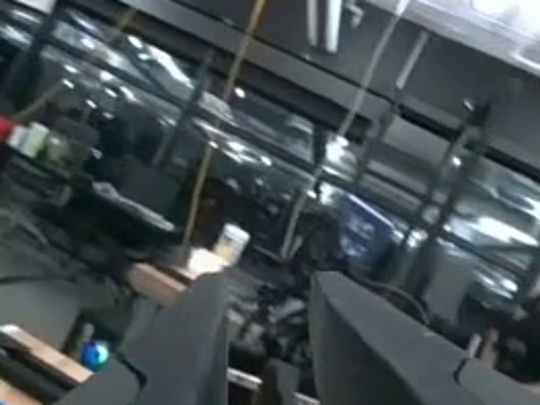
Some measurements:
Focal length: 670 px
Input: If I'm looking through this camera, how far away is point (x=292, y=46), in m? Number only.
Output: 4.79
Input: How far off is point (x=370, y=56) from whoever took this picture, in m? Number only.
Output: 4.78
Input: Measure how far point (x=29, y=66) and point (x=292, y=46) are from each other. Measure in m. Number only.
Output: 1.95
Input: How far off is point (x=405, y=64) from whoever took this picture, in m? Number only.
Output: 4.78
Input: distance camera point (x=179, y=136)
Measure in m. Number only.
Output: 4.77
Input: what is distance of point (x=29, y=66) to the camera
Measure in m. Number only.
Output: 4.80
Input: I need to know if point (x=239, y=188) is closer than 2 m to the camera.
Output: no
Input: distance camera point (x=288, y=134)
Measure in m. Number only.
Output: 4.76
